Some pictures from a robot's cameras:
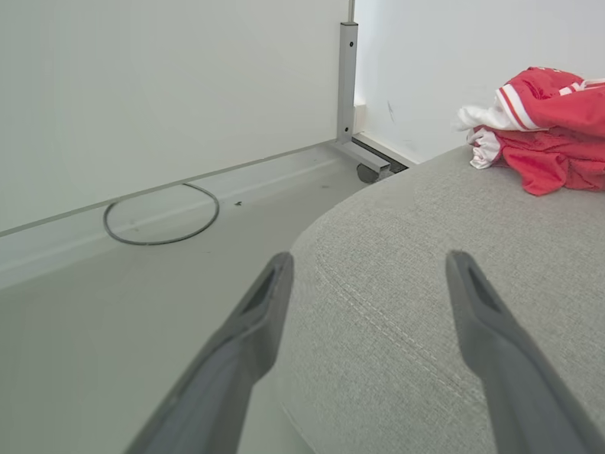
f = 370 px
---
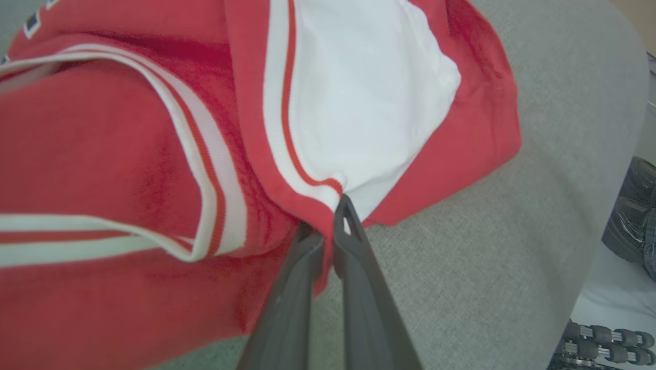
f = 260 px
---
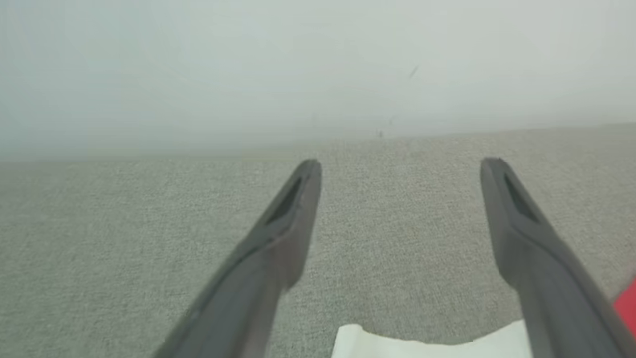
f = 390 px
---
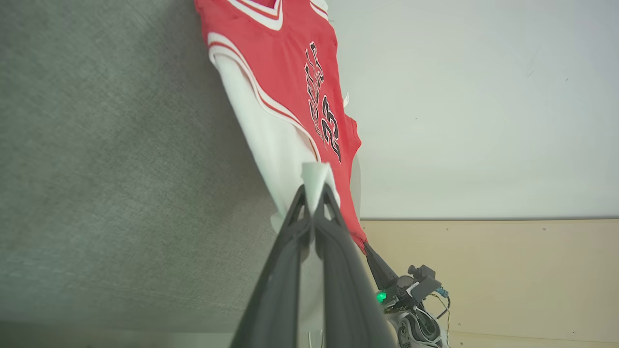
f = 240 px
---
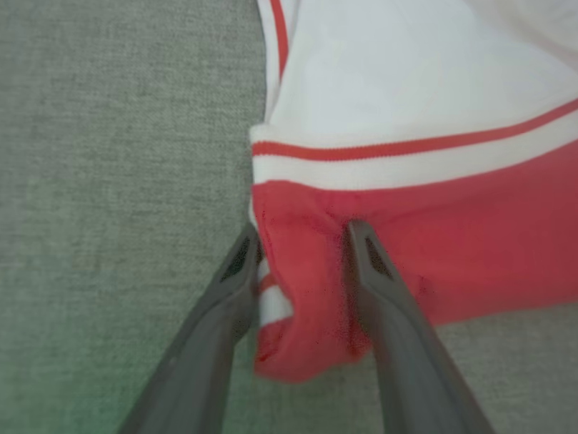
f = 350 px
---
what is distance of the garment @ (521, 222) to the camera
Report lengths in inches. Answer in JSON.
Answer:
{"value_in": 5}
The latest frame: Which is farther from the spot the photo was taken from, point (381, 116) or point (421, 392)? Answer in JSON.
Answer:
{"value": "point (381, 116)"}
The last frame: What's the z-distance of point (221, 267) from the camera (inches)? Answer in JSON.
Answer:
{"value_in": 4}
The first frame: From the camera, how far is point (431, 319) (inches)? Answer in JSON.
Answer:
{"value_in": 10}
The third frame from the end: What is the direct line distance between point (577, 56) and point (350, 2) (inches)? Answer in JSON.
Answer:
{"value_in": 14}
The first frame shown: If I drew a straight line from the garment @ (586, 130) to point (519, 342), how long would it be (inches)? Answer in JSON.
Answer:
{"value_in": 13}
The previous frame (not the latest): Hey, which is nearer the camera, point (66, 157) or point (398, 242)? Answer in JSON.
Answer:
{"value": "point (66, 157)"}
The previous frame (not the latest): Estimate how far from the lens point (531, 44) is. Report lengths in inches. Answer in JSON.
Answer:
{"value_in": 21}
